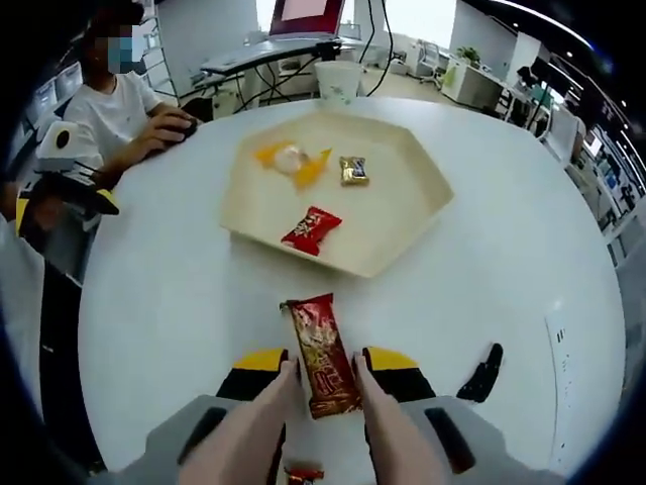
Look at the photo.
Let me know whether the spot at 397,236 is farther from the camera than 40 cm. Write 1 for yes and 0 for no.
0
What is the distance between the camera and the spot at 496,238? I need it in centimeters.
approximately 17.6 cm
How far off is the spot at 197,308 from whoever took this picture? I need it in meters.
approximately 0.144 m
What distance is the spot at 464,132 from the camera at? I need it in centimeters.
approximately 28.9 cm
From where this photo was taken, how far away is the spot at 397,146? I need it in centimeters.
approximately 22.0 cm
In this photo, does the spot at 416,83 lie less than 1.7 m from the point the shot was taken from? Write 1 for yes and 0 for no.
0
